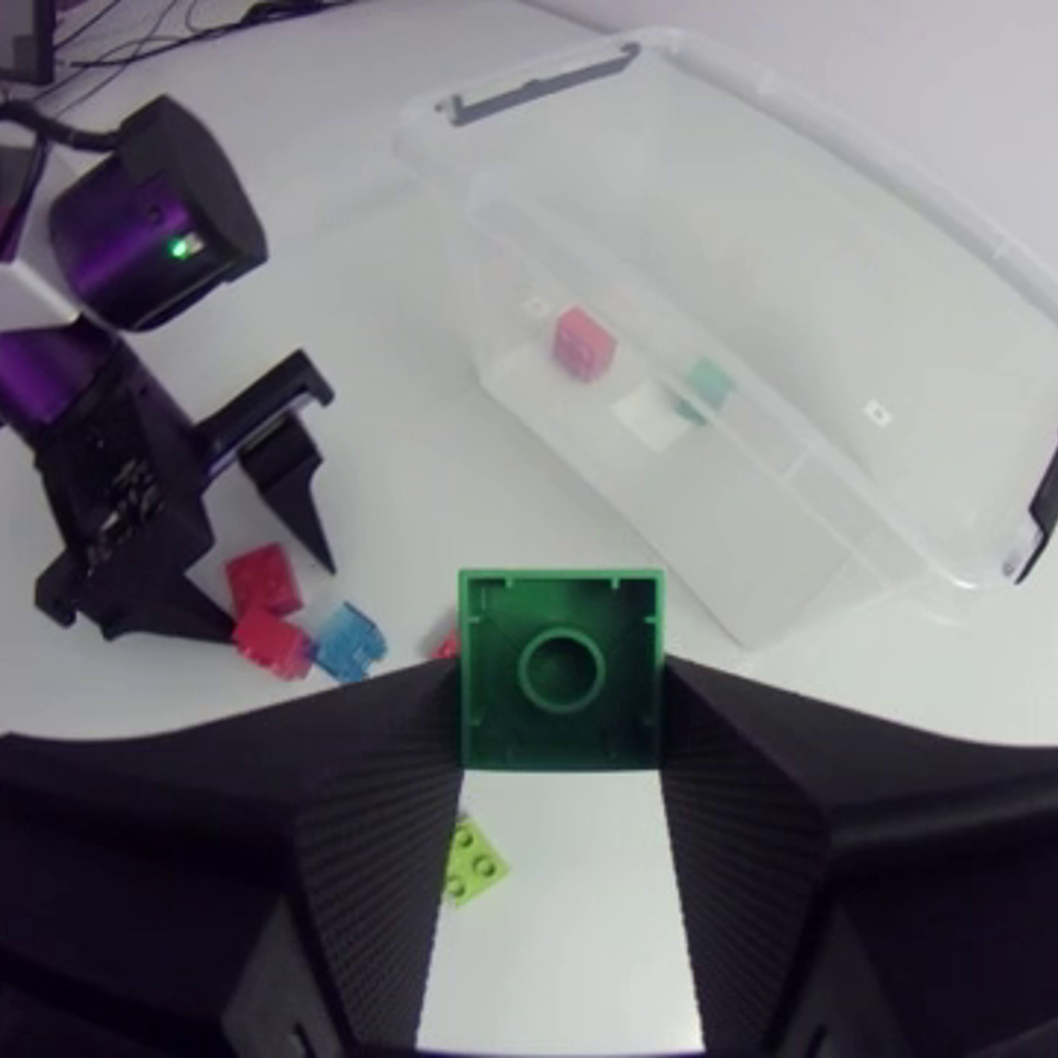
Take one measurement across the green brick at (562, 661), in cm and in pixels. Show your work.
Real size ≈ 3.2 cm
Opposite edges: (562, 571), (562, 771)
Size in the image = 771 - 571 = 200 px
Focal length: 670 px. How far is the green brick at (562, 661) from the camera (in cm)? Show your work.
Distance = focal length × real size / size in the image = 670 × 3.2 / 200 = 10.7 cm
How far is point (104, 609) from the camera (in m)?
0.224
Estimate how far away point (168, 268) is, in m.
0.172
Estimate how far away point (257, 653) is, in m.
0.275
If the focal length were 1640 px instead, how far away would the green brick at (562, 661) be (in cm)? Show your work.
Distance = focal length × real size / size in the image = 1640 × 3.2 / 200 = 26.2 cm
